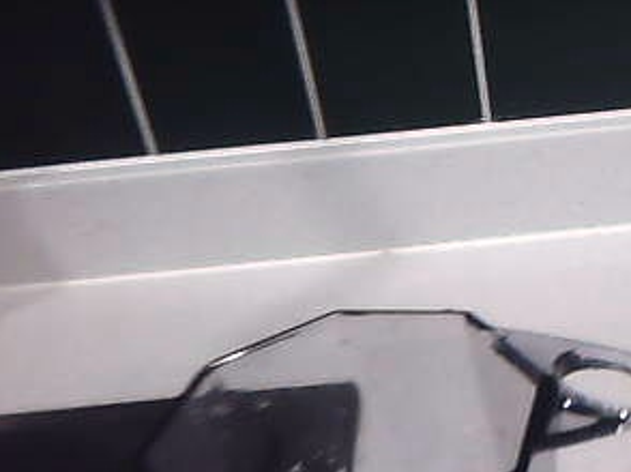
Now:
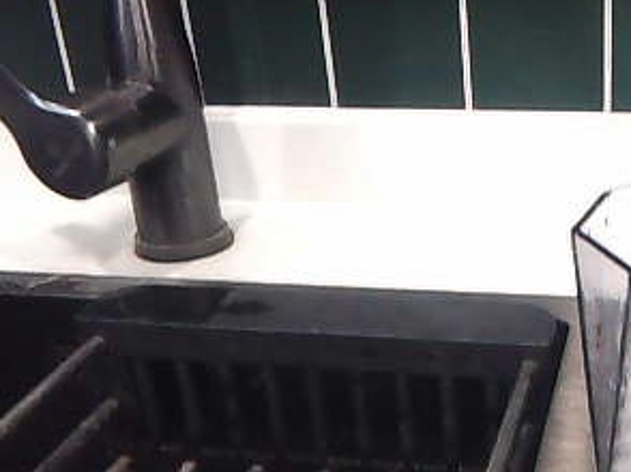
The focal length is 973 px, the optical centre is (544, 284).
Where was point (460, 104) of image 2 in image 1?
[141, 150]
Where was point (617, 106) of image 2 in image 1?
[331, 130]
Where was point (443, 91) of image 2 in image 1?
[117, 139]
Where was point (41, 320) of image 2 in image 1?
out of view
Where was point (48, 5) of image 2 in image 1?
out of view
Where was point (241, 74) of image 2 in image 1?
out of view
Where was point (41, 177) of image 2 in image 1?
out of view
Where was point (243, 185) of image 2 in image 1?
out of view
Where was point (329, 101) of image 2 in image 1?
out of view
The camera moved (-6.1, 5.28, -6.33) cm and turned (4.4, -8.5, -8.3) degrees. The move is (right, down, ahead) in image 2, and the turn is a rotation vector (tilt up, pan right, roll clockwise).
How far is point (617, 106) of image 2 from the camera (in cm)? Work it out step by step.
In image 1: (331, 130)
Lens distortion: small
With the camera's turn undone = (331, 130) rotated by (-4.4, 8.5, 8.3) degrees = (498, 190)
Shift in x = 498 - 617 = -119 px
Pixels from centre = 498 - 544 = -46 px
Depth = (focal length * move right - pixels from centre * move ahead) / shift = (973 * (-6.1) - (-46) * (-6.33)) / (-119) = (-5935.3 - 291.18) / (-119) = -6226.48 / (-119) = 52.3 cm
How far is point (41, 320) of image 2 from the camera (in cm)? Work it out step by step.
In image 1: out of view, so can't triangulate
Depth: about 46.0 cm
